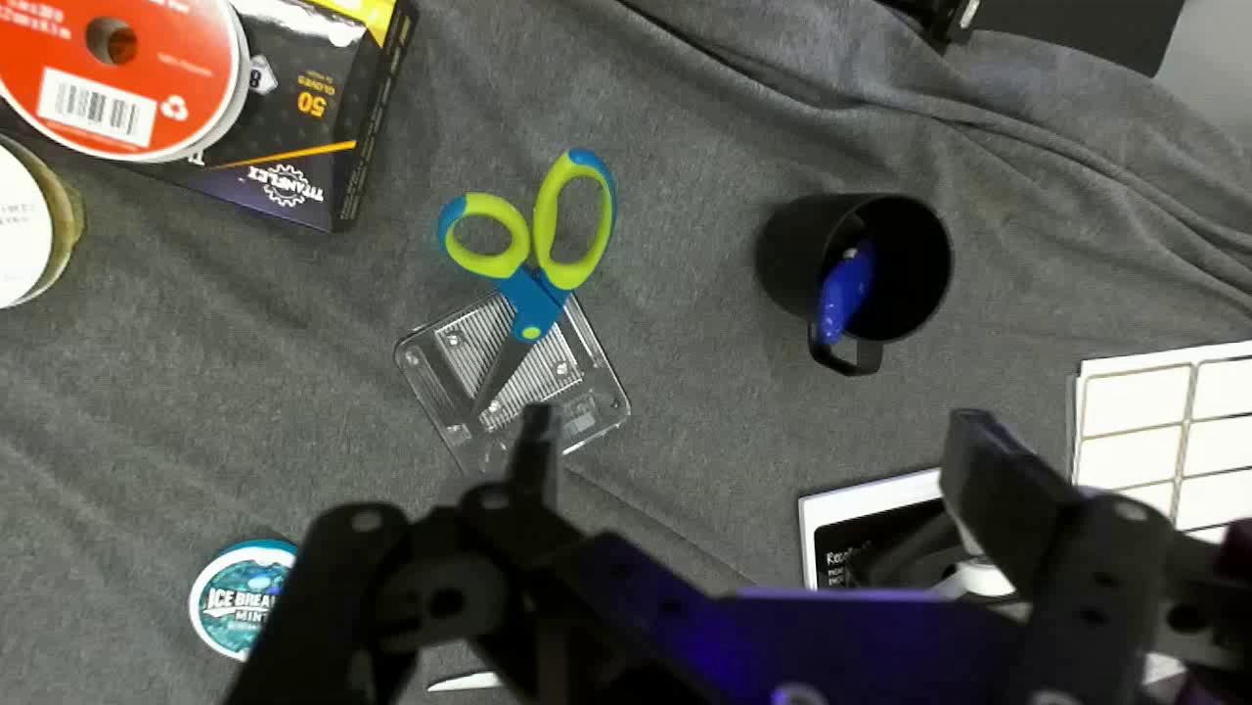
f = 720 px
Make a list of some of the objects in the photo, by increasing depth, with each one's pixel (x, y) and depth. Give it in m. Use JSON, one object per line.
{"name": "green and blue scissors", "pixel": [538, 288], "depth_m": 0.373}
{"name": "black mug", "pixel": [797, 249], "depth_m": 0.443}
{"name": "round mint tin", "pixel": [231, 599], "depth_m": 0.448}
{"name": "blue object", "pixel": [845, 289], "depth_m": 0.451}
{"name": "clear plastic case", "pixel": [444, 361], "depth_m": 0.463}

